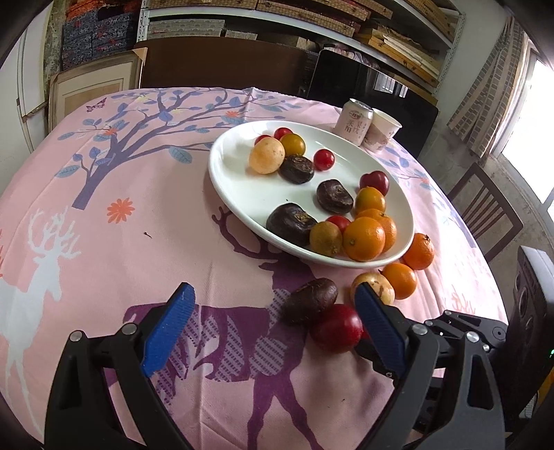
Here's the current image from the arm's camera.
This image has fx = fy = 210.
Operator: What's the spatial distance between the dark passion fruit at (308, 299) and the white plate at (242, 194) in mm? Format: JSON
Robot: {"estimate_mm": 129}
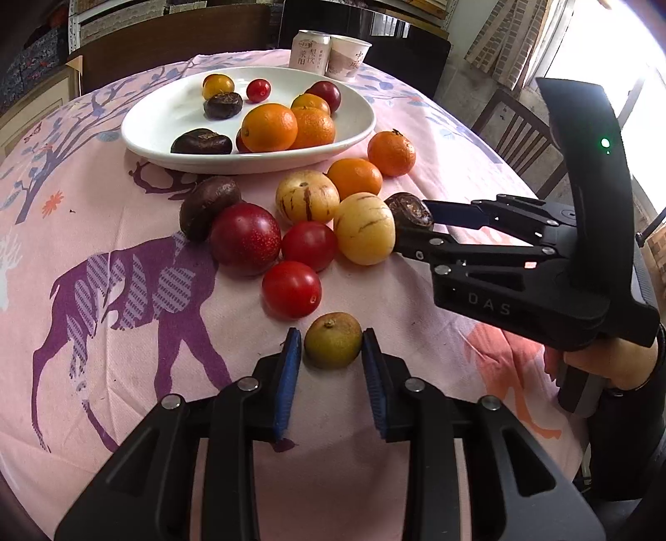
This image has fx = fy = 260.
Operator: What's the spatial distance between the point at (161, 160) and the dark red plum at (244, 238) in mm? Format: JSON
Robot: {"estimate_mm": 93}
